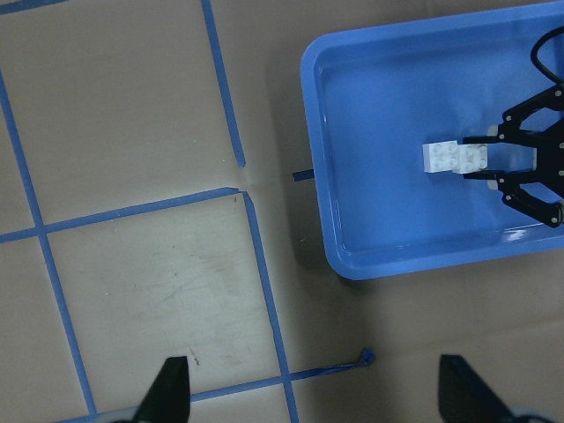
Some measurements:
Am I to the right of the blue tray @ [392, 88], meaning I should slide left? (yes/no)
No
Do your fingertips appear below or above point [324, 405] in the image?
Above
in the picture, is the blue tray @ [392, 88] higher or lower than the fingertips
Higher
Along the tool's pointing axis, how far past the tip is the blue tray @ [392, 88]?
0.324 m
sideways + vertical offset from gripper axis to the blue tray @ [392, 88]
0.108 m right / 0.163 m up
